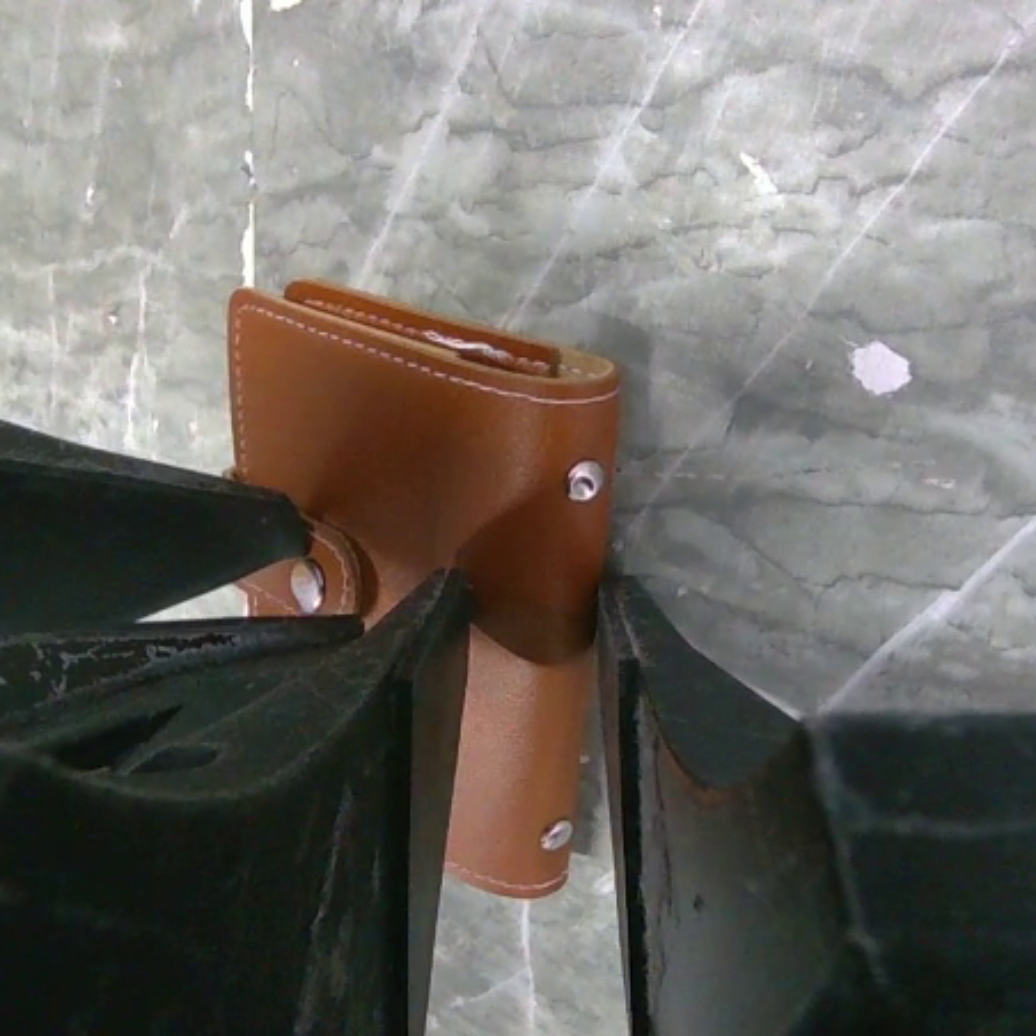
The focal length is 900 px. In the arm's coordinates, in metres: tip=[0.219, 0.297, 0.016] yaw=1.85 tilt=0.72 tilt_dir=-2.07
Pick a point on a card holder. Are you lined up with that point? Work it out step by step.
Card holder: at (393, 441)
Where the gripper would land if lowered vertically: (551, 581)
Error right in the picture ≈ -0.026 m
Error up in the picture ≈ 0.022 m
Picture right, in the arm's axes = (cos(yaw), sin(yaw)) = (cos(1.85), sin(1.85)) = (-0.276, 0.961)
Picture up, in the arm's axes = (-sin(yaw), cos(yaw)) = (-0.961, -0.276)
Move = error right * picture right + error up * picture up = -0.026 * (-0.276, 0.961) + 0.022 * (-0.961, -0.276) = (-0.014, -0.031) m
New position = tip + move = (0.219, 0.297) + (-0.014, -0.031) = (0.205, 0.266) m
Distance to move = sqrt((-0.014)^2 + (-0.031)^2) = 0.034 m
Lined up (within 0.02 m)? 0.034 >= 0.02, so no
